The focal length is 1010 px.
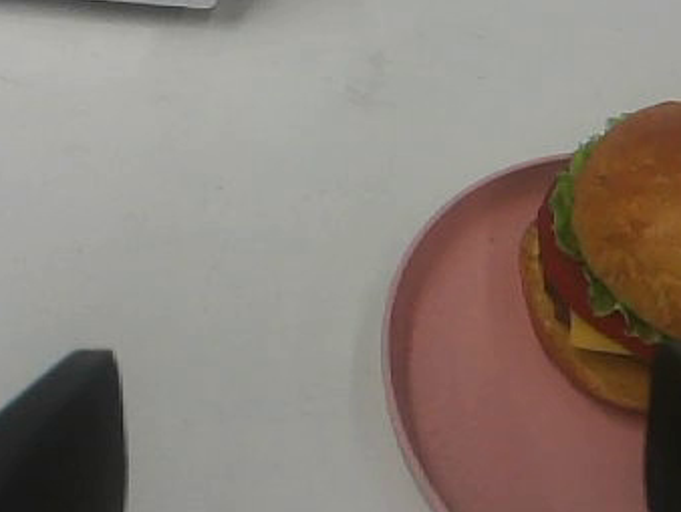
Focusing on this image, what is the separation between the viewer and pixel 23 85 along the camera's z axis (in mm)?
501

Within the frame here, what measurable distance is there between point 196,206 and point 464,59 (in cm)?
16.1

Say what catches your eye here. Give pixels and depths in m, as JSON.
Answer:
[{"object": "pink round plate", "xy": [502, 412], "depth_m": 0.389}]

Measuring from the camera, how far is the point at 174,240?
44.3cm

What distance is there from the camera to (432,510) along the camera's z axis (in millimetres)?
356

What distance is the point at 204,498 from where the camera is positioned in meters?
0.375

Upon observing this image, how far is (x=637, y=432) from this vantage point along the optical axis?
0.386 metres

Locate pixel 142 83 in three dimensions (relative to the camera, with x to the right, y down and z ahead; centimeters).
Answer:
(-10.0, -8.6, 50.4)

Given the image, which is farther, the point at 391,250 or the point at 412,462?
the point at 391,250

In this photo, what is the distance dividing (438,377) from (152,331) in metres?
0.117

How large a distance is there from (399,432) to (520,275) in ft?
0.280

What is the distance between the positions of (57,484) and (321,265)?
339 millimetres

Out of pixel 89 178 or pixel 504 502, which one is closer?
pixel 504 502

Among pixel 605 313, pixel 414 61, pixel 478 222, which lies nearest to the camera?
pixel 605 313

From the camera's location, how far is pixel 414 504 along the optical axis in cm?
37.1

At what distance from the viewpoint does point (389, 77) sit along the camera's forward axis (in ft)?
1.651

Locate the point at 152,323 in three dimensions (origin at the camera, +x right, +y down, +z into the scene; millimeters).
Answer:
(-76, 27, 418)

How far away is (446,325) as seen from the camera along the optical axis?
0.410m
